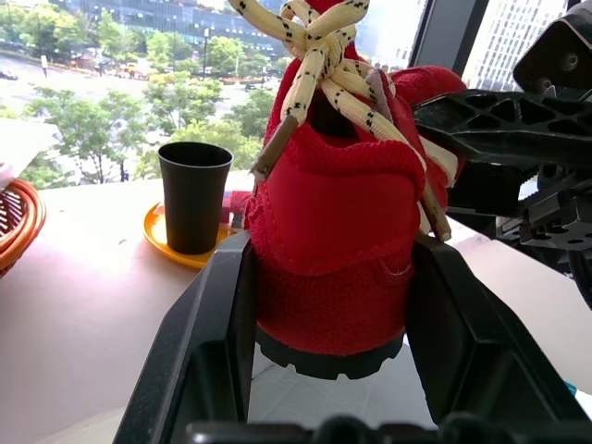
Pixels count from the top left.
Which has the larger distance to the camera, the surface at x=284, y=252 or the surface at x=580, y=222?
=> The surface at x=580, y=222.
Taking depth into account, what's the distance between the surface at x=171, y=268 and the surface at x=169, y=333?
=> Around 34.8 centimetres.
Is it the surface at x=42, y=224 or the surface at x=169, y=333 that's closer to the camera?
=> The surface at x=169, y=333.
